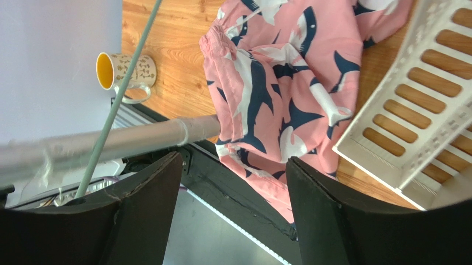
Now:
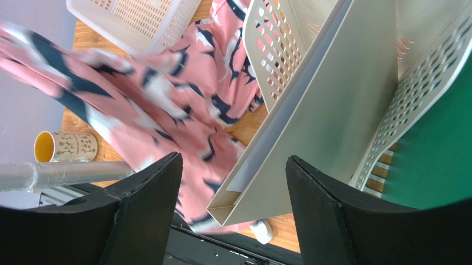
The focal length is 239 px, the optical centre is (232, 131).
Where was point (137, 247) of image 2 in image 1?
on the gripper
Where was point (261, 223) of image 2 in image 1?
hidden
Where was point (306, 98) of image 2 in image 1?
out of view
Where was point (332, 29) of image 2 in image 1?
out of view
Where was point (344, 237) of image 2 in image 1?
on the gripper
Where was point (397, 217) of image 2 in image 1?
on the gripper
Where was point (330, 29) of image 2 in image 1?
out of view
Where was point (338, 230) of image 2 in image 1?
on the gripper
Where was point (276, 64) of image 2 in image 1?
out of view
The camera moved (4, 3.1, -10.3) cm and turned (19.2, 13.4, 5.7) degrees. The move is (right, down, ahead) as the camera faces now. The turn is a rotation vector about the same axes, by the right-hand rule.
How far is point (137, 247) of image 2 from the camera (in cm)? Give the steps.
In image 1: it moves with the camera, so can't triangulate
Depth ≈ 8.6 cm
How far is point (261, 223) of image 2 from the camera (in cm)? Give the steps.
In image 1: hidden, so can't triangulate
Depth ≈ 45.7 cm
